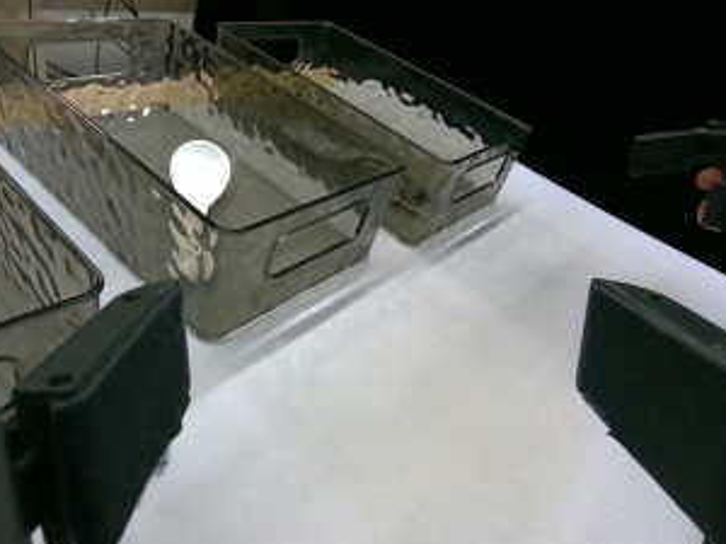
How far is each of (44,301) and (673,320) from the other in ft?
0.838

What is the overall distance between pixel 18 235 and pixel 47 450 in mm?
213

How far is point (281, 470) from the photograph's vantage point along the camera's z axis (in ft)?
0.782

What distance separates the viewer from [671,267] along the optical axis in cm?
52.2

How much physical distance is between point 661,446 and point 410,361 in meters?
0.237

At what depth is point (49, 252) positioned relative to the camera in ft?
0.708

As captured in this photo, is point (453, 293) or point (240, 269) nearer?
point (240, 269)

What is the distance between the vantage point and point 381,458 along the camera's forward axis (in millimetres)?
259

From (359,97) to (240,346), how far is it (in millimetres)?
373

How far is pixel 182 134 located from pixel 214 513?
1.078ft

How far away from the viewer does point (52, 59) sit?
0.380 metres

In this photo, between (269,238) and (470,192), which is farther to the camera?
(470,192)

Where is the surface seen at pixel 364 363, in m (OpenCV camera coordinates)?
(0.000, 0.053, 0.304)

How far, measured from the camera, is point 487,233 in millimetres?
465

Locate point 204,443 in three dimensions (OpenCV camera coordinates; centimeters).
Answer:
(-7.3, 7.9, 23.7)

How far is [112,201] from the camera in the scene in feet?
0.944

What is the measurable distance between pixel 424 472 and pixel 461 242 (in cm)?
22.3

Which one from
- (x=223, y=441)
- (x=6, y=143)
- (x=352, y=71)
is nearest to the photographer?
(x=223, y=441)

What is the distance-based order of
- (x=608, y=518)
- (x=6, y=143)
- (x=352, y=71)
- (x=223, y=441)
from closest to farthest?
(x=223, y=441), (x=608, y=518), (x=6, y=143), (x=352, y=71)

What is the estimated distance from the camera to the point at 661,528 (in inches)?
10.86

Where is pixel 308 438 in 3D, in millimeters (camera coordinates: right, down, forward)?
(-27, 81, 255)

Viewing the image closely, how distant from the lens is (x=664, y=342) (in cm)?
8.1

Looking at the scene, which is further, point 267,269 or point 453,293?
point 453,293
